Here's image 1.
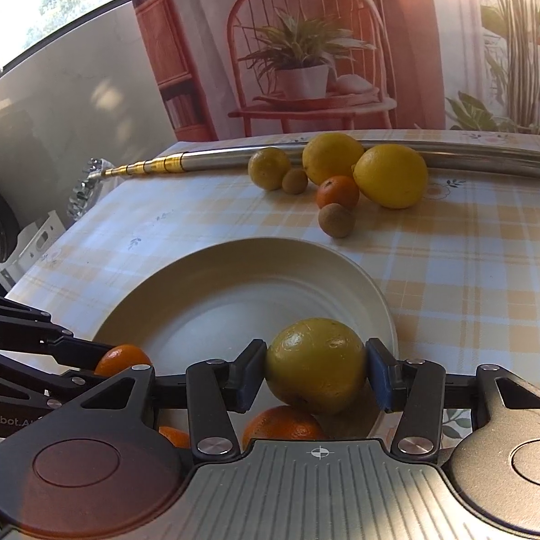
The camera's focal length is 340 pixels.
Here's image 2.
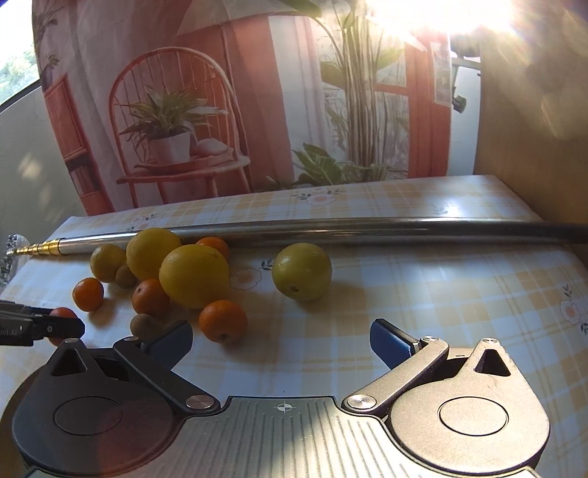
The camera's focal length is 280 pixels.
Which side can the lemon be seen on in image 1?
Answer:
right
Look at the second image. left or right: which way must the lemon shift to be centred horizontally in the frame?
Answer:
right
